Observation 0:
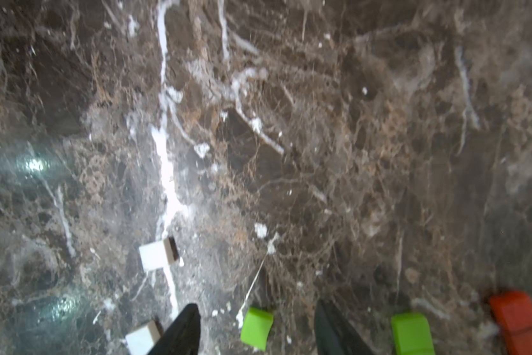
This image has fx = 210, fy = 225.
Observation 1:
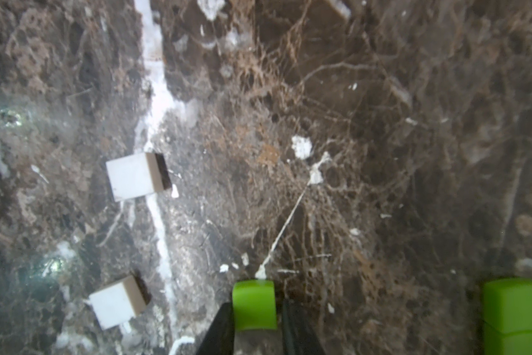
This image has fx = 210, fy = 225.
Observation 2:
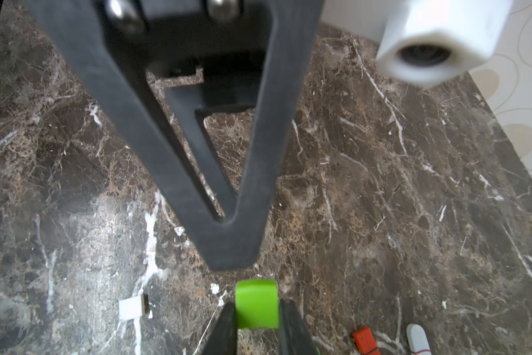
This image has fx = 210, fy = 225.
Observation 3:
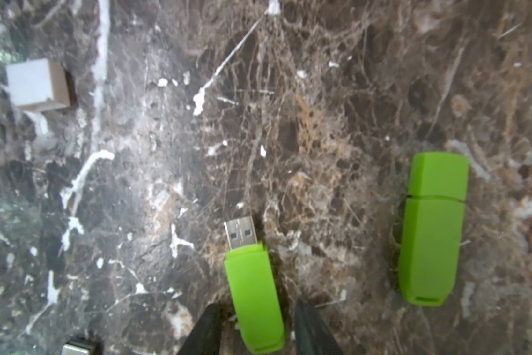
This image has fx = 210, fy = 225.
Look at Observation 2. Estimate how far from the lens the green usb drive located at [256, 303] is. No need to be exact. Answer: Around 9 centimeters
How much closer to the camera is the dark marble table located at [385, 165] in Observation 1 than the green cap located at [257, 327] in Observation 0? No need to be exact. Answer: 5 centimeters
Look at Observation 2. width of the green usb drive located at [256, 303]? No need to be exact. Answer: Around 2 centimeters
